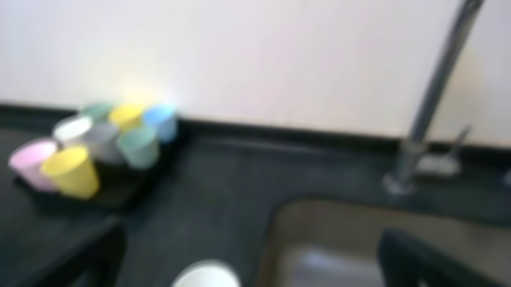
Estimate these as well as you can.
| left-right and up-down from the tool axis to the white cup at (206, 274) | 0.06 m to the left, 0.19 m down |
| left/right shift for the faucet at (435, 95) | 0.26 m to the right |
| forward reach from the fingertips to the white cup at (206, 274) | 0.12 m |
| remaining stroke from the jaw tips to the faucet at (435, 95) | 0.30 m |
